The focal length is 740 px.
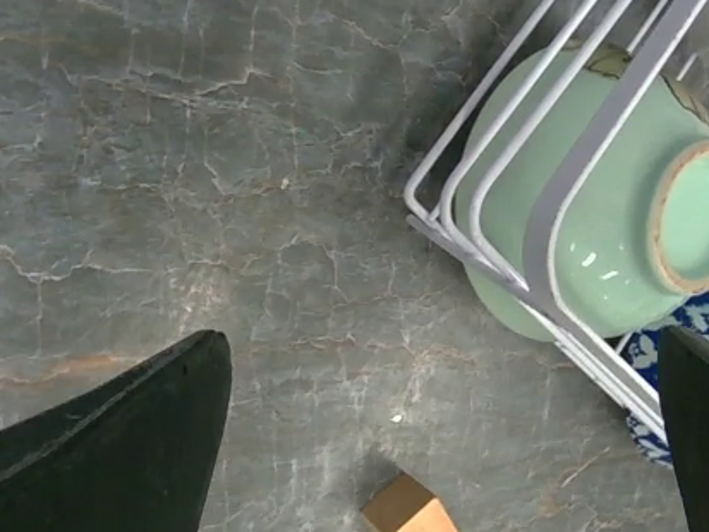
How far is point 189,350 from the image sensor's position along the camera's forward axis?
0.432 feet

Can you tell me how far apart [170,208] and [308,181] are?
4.8 centimetres

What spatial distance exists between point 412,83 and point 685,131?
101mm

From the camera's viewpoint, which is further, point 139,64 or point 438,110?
point 438,110

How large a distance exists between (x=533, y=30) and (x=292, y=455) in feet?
0.637

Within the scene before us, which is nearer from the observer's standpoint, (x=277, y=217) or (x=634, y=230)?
(x=634, y=230)

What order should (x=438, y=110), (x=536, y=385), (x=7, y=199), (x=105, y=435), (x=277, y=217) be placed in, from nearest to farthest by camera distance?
1. (x=105, y=435)
2. (x=7, y=199)
3. (x=277, y=217)
4. (x=438, y=110)
5. (x=536, y=385)

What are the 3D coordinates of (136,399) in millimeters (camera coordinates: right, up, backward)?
(-30, -19, -109)

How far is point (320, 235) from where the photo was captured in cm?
27.2

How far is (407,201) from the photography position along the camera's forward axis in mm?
276

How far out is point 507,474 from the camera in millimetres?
336

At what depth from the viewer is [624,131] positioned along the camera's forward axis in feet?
0.761

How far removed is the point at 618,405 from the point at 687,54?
177 millimetres

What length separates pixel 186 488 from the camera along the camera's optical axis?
12.8 cm

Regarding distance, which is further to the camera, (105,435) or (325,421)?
(325,421)

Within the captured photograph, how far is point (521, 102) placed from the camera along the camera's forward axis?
252 millimetres

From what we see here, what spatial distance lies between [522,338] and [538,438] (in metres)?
0.052

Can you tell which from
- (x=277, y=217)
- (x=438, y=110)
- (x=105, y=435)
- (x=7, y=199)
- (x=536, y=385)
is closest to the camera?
(x=105, y=435)

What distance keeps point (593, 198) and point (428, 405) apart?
12.0 cm

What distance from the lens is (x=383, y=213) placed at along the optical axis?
282mm

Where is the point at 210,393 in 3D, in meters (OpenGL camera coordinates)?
(-0.026, -0.023, -0.139)

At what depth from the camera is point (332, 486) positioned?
0.293m

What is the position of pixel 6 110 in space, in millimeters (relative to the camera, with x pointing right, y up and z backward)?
(-97, 44, -221)
